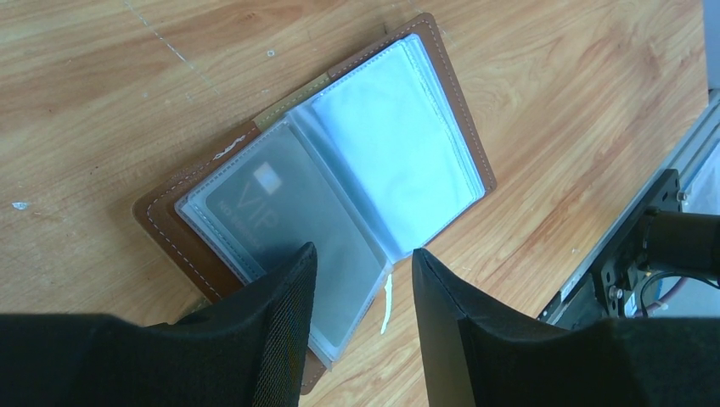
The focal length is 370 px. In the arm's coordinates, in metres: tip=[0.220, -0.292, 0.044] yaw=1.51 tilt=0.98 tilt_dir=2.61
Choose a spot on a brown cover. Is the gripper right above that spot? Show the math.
Brown cover: at (191, 253)
Spot straight below the gripper: (344, 247)
Gap right in the image ≈ -0.062 m
Gap up in the image ≈ 0.003 m
Image right, in the arm's axes = (cos(yaw), sin(yaw)) = (cos(1.51), sin(1.51)) = (0.061, 0.998)
Image up, in the arm's axes = (-sin(yaw), cos(yaw)) = (-0.998, 0.061)
Move = gap right * image right + gap up * image up = -0.062 * (0.061, 0.998) + 0.003 * (-0.998, 0.061) = (-0.007, -0.062) m
Goal = tip + move = (0.220, -0.292) + (-0.007, -0.062) = (0.213, -0.354) m
Length of the move = sqrt((-0.007)^2 + (-0.062)^2) = 0.062 m
Lined up (within 0.02 m)? 0.062 >= 0.02, so no
